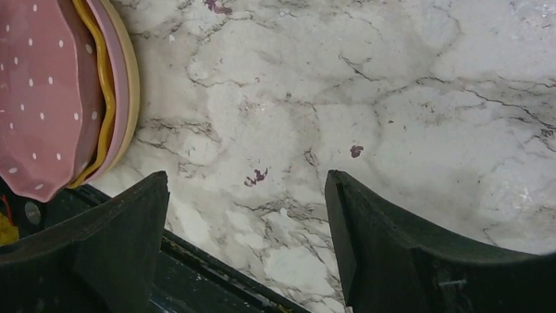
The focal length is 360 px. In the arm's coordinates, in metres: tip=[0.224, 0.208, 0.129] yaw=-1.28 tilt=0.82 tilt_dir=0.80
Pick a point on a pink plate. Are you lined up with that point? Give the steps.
Pink plate: at (36, 101)
Where the gripper would land if lowered straight down: (333, 133)
Error right in the picture ≈ -0.251 m
Error up in the picture ≈ 0.019 m
Picture right, in the arm's axes = (cos(yaw), sin(yaw)) = (cos(-1.28), sin(-1.28)) = (0.287, -0.958)
Picture up, in the arm's axes = (-sin(yaw), cos(yaw)) = (0.958, 0.287)
Move = error right × picture right + error up × picture up = -0.251 × (0.287, -0.958) + 0.019 × (0.958, 0.287) = (-0.054, 0.246) m
Target = tip + move = (0.224, 0.208) + (-0.054, 0.246) = (0.170, 0.454) m
Distance to move = √((-0.054)² + 0.246²) = 0.252 m
Lined up (within 0.02 m)? 0.252 ≥ 0.02, so no
